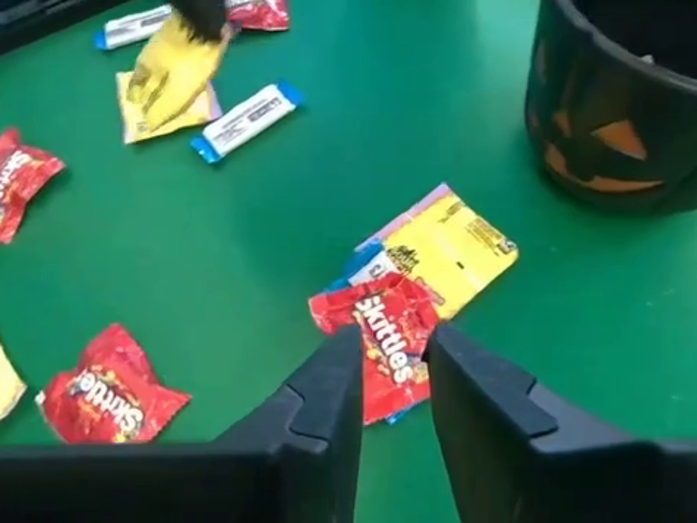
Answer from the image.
the yellow packet at (454, 260) camera range - 0.313 m
depth separation the point at (453, 451) to the point at (564, 185) - 0.225 m
the point at (535, 109) distance from viewpoint - 0.299 m
measured depth of the point at (567, 301) - 0.301 m
the point at (375, 368) range from camera - 0.277 m
estimated 3D distance, the yellow packet at (454, 260) to the point at (453, 451) - 0.235 m
the point at (210, 217) depth estimate - 0.358 m
